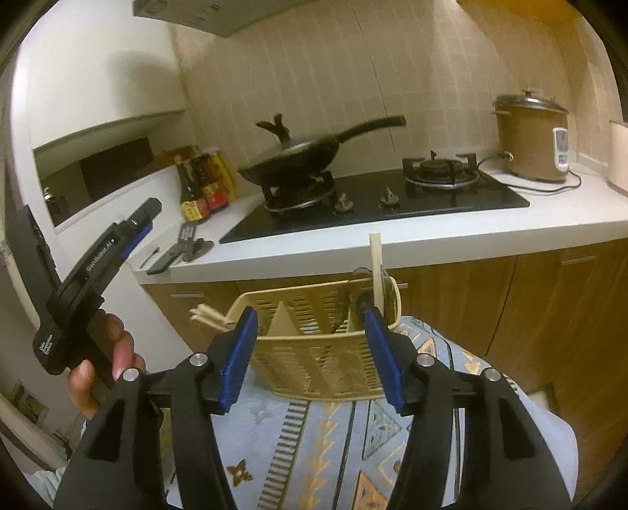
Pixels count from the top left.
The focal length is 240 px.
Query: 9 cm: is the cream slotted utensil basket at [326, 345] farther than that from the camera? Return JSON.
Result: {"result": true}
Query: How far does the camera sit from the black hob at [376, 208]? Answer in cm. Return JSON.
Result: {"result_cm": 48.8}
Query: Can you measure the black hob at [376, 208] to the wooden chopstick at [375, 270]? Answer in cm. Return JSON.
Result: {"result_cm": 29.4}
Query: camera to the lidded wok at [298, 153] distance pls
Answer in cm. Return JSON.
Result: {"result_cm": 52.5}
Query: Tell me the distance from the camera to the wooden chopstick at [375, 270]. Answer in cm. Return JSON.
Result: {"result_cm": 22.7}
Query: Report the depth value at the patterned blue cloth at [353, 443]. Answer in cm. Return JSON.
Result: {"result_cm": 21.7}
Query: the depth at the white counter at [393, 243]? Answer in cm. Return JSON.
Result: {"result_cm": 36.6}
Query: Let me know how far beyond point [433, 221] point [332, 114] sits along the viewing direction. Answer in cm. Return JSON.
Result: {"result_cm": 39.9}
